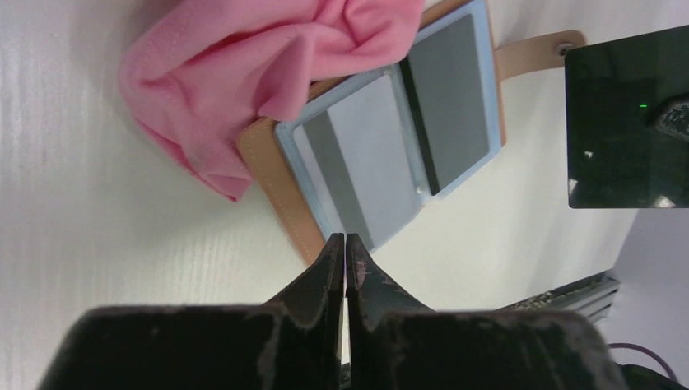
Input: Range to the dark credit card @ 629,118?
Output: 16.6 centimeters
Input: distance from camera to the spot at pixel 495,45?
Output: 21.4 centimeters
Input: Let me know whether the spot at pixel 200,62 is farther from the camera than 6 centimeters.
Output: yes
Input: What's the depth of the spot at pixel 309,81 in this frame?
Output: 13.8 centimeters
